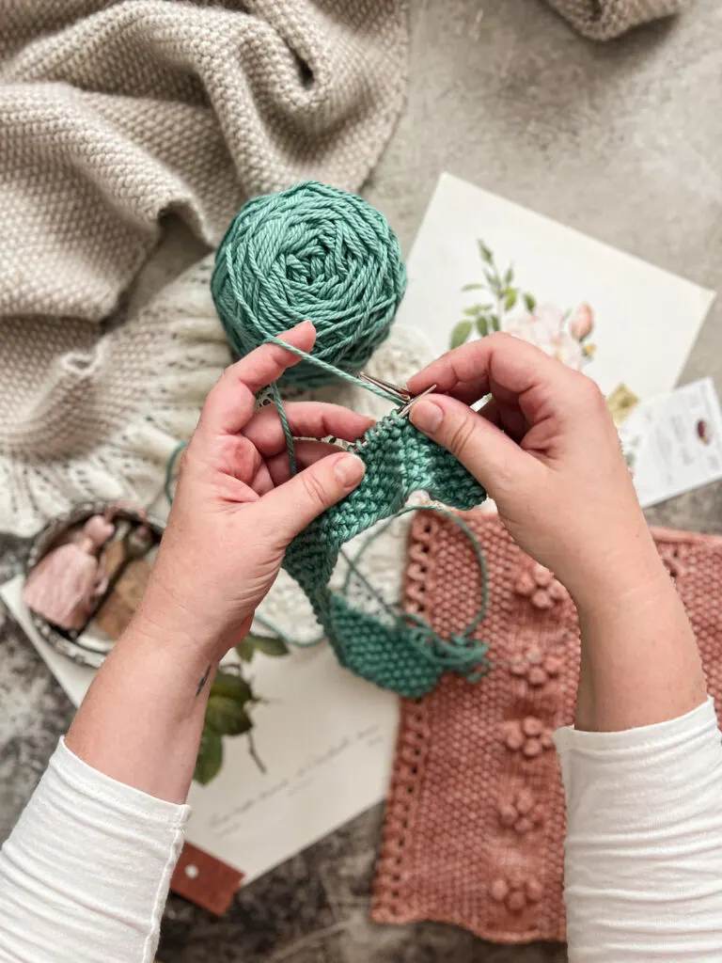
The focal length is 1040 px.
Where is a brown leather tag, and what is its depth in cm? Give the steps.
Pixel: (122, 592)
Edge pixels: (114, 638), (121, 542)
Size in pixels = sqrt((121 - 114)^2 + (638 - 542)^2) = 96 px
Real size ≈ 5.5 cm
Distance from the camera = focal length * real size / size in pixels = 1040 * 5.5 / 96 = 59.6 cm
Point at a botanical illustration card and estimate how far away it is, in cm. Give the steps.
Pixel: (548, 292)
Edge pixels: (415, 243), (692, 344)
Size in pixels = sqrt((692 - 415)^2 + (344 - 243)^2) = 295 px
Real size ≈ 17.4 cm
Distance from the camera = focal length * real size / size in pixels = 1040 * 17.4 / 295 = 61.3 cm
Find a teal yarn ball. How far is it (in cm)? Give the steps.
Pixel: (309, 276)
Edge pixels: (223, 241), (396, 310)
Size in pixels = sqrt((396 - 223)^2 + (310 - 241)^2) = 186 px
Real size ≈ 9.2 cm
Distance from the camera = focal length * real size / size in pixels = 1040 * 9.2 / 186 = 51.4 cm
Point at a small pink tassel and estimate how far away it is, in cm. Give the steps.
Pixel: (70, 577)
Edge pixels: (45, 618), (106, 518)
Size in pixels = sqrt((106 - 45)^2 + (618 - 518)^2) = 117 px
Real size ≈ 6.6 cm
Distance from the camera = focal length * real size / size in pixels = 1040 * 6.6 / 117 = 58.7 cm
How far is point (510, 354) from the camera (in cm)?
45.4
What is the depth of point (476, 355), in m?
0.464
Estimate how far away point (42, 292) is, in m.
0.575
